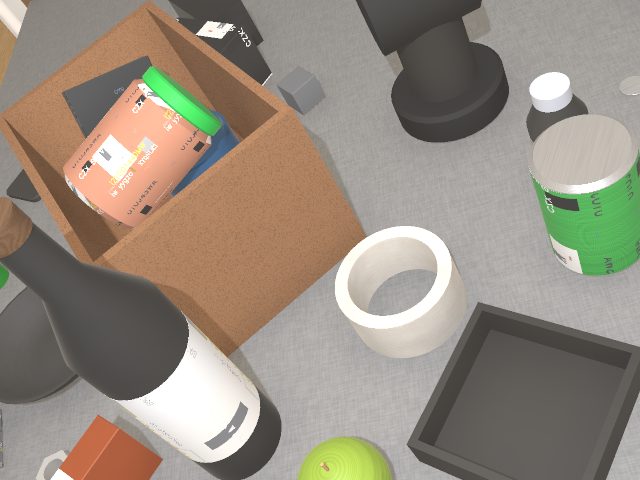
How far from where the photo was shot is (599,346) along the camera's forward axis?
530 millimetres

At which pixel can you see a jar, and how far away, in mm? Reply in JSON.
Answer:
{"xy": [141, 149], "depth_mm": 641}

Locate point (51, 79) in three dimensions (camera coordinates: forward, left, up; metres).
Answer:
(0.775, 0.273, 0.163)

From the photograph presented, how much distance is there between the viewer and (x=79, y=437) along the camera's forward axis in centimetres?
70.4

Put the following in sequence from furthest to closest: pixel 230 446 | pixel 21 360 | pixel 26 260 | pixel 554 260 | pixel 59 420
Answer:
pixel 21 360, pixel 59 420, pixel 554 260, pixel 230 446, pixel 26 260

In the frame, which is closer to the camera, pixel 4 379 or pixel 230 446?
pixel 230 446

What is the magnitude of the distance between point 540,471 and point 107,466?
331 millimetres

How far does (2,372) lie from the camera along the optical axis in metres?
0.772

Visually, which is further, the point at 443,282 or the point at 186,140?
the point at 186,140

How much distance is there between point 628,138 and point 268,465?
1.199 ft

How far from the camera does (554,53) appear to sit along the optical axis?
75.9 cm

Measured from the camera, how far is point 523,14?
0.813 metres

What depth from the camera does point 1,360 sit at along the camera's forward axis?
783 millimetres

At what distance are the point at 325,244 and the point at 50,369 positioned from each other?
1.031 ft

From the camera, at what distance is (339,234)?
68.9 centimetres

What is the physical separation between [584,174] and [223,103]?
0.415 m

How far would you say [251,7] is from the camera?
1.043 metres

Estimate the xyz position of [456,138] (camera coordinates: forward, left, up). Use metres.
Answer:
(0.734, -0.131, 0.098)
